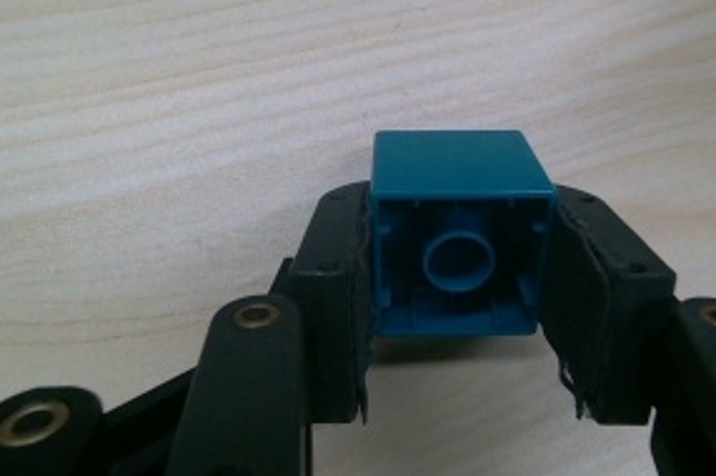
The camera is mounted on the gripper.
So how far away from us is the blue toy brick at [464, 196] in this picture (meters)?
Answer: approximately 0.083 m
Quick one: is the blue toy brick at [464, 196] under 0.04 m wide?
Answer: yes
